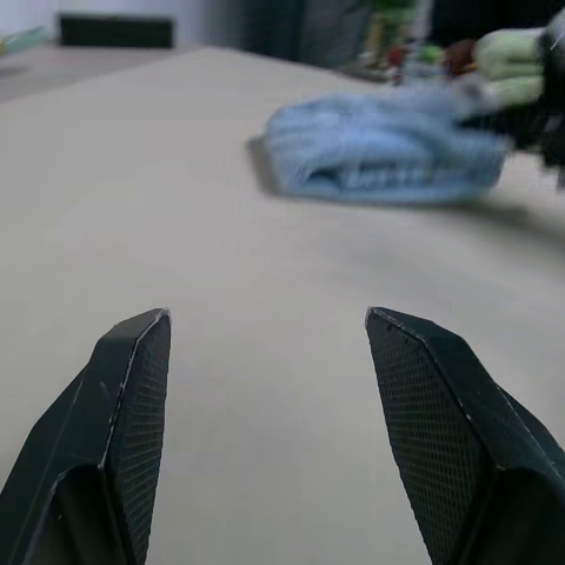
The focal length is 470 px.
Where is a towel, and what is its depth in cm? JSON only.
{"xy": [394, 146], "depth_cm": 34.5}
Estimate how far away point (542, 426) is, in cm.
6.3
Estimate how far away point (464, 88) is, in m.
0.342
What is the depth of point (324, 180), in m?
0.351
